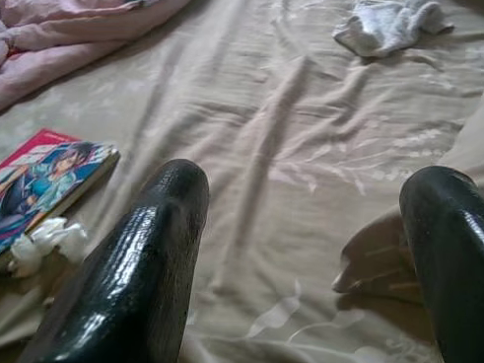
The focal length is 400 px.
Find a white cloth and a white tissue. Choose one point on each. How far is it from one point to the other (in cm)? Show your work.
White cloth: at (381, 28), depth ≈ 64.1 cm
White tissue: at (29, 251), depth ≈ 40.7 cm
Difference across the image ≈ 53.0 cm
Depth difference = 64.1 - 40.7 = 23.4 cm
Total distance = √(difference across the image² + depth difference²) = √(53.0² + 23.4²) = 57.9 cm
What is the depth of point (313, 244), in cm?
41.4
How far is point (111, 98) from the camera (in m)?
0.612
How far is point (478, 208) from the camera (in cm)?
7.6
